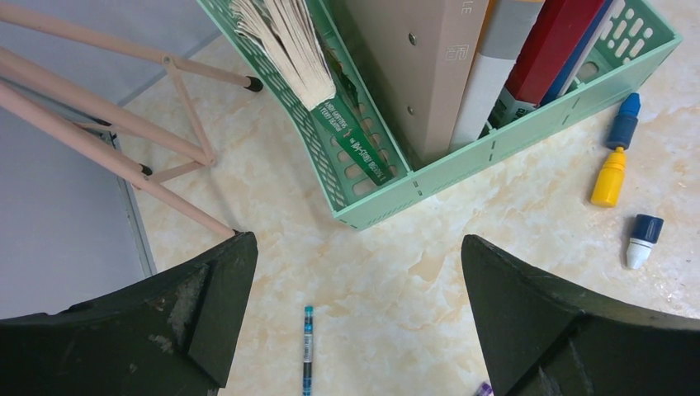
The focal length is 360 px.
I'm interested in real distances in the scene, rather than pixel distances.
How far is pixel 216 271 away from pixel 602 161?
39.2 centimetres

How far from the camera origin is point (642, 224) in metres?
0.323

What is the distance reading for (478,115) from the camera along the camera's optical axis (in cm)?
27.7

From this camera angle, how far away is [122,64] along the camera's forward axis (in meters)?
0.558

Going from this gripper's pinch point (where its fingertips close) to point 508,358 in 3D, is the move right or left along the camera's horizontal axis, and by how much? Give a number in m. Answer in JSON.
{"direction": "right", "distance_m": 0.044}

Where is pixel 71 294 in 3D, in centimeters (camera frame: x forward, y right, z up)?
(43.1, -34.8, -11.9)

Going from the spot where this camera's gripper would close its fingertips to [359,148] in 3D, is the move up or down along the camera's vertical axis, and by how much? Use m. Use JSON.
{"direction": "up", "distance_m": 0.062}

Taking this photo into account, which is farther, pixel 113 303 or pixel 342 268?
pixel 342 268

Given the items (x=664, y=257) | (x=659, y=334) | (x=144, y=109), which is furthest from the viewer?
(x=144, y=109)

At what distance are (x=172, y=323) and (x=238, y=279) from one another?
0.146 feet

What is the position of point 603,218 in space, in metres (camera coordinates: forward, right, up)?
(0.349, 0.244, -0.020)

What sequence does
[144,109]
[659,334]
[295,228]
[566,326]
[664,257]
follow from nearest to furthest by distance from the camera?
1. [659,334]
2. [566,326]
3. [664,257]
4. [295,228]
5. [144,109]

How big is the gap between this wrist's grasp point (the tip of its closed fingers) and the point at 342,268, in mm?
273

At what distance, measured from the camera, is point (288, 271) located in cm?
43.3

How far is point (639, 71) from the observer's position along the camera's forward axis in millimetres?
312

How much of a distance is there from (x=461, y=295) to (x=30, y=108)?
40.2 cm

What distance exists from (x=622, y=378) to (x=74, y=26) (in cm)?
39.8

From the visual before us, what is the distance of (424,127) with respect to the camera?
29.4cm

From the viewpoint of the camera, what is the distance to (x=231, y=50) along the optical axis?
0.539 m

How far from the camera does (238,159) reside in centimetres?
49.1

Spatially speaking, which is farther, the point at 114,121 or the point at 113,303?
the point at 114,121

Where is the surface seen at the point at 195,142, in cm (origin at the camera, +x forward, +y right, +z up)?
(51.9, -23.5, 8.1)

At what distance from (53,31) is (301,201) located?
0.277 m

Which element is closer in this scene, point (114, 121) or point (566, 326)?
point (566, 326)

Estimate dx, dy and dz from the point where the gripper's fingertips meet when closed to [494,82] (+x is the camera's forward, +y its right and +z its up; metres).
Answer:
(0.091, 0.093, 0.097)

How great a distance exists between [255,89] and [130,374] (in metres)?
0.482

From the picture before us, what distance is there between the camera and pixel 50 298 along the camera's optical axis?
40.8 cm
